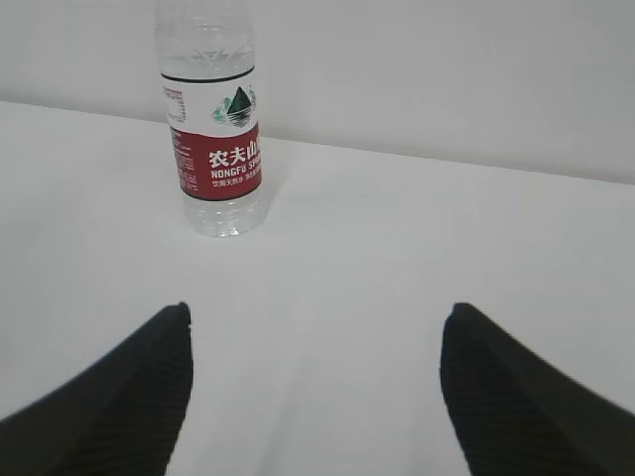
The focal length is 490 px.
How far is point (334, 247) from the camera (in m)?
0.366
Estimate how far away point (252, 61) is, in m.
0.329
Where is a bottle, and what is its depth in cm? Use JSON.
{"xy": [203, 37], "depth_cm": 30.2}
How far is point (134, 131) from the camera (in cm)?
53.3
